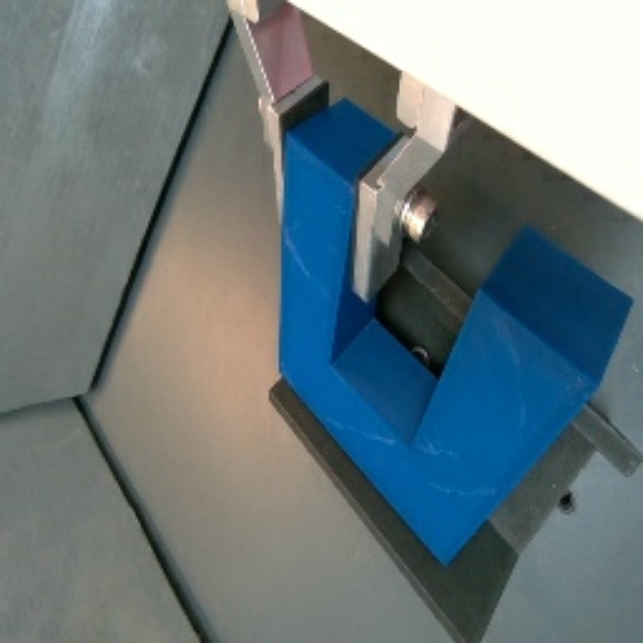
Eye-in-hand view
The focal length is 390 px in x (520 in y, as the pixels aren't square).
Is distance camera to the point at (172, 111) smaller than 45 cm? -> Yes.
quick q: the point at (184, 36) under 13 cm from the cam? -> No.
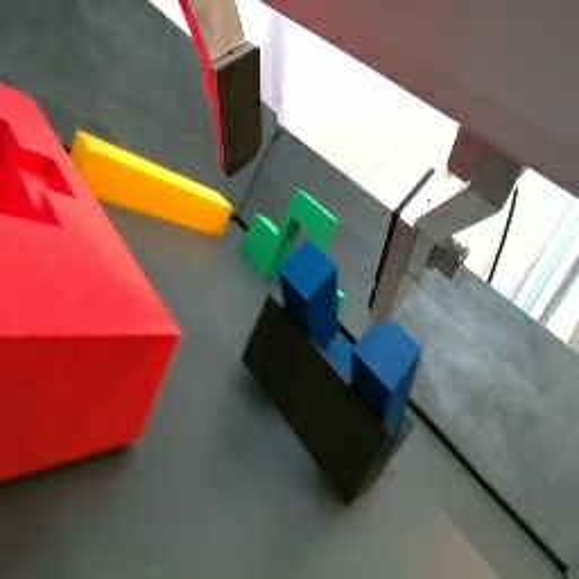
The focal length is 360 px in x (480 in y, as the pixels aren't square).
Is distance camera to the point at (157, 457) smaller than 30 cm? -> Yes.
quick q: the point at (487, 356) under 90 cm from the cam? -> Yes.
